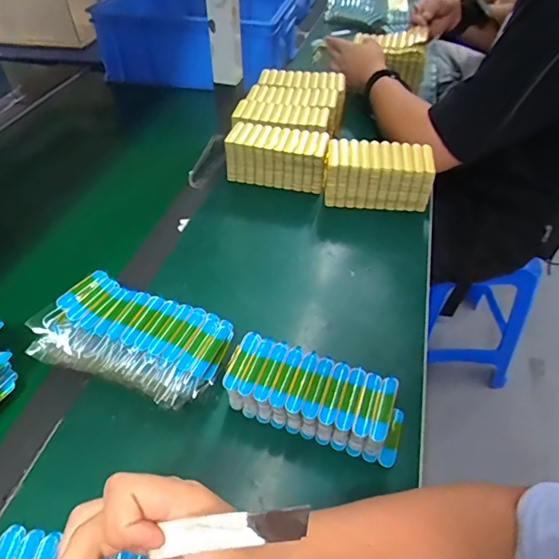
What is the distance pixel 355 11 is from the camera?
1.469 metres

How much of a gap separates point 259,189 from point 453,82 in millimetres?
1491

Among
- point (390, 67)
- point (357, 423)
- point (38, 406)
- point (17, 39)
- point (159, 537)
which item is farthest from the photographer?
point (17, 39)

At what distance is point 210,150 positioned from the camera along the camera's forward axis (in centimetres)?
83.0

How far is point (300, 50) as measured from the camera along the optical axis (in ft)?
3.990

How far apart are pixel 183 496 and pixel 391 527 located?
0.542 ft

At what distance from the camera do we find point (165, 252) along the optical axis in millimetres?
666

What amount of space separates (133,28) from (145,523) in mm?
1016

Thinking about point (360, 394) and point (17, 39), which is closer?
point (360, 394)

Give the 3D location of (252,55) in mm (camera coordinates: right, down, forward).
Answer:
(-55, -449, 942)

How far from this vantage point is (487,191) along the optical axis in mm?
934

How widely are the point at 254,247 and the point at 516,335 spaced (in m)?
1.076

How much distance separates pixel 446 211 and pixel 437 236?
0.253ft

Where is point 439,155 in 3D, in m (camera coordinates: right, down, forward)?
(0.271, -0.211, 0.796)

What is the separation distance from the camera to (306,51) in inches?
47.98

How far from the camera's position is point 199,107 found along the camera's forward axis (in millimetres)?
1082

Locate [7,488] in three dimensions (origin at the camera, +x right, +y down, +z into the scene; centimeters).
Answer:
(-23.9, 18.4, 41.3)

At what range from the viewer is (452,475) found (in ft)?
4.788

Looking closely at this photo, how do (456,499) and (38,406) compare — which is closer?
(456,499)

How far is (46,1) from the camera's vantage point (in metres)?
1.151

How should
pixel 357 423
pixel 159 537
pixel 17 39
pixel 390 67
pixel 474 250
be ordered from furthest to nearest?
pixel 17 39, pixel 474 250, pixel 390 67, pixel 357 423, pixel 159 537

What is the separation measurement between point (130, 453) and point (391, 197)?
1.677 ft

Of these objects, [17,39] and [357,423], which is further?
[17,39]
